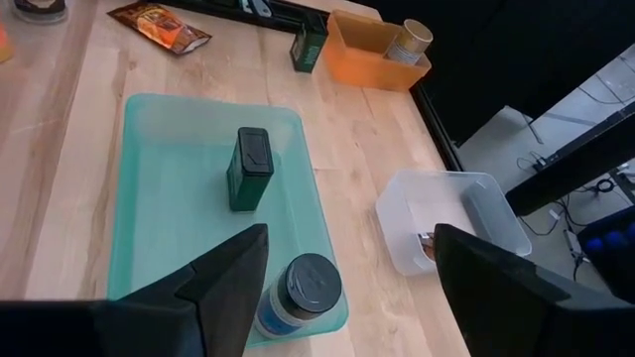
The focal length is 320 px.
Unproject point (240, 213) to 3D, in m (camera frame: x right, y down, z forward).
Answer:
(-0.090, 0.039, 0.366)

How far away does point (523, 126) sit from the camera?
2.666m

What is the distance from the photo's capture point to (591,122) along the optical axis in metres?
3.276

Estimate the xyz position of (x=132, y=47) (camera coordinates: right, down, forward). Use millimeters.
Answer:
(-260, -184, 441)

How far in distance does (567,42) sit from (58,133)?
1941 millimetres

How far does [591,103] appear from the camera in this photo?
3.564 meters

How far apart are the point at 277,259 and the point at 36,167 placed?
0.256 meters

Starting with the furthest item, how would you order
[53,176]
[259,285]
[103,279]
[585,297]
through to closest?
[53,176]
[103,279]
[259,285]
[585,297]

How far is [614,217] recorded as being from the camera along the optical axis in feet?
6.359

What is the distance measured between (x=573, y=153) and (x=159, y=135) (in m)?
1.576

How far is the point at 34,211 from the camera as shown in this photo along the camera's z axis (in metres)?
0.290

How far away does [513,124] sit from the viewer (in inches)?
102.72

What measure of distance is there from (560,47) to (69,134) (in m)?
1.921

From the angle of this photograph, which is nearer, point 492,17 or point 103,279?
point 103,279

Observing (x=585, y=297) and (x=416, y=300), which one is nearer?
(x=585, y=297)

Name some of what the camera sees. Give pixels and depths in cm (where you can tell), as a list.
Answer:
- tray (149, 228): 32.0 cm
- clear bin (456, 214)

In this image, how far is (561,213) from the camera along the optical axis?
2162mm

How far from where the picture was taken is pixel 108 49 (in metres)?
0.424
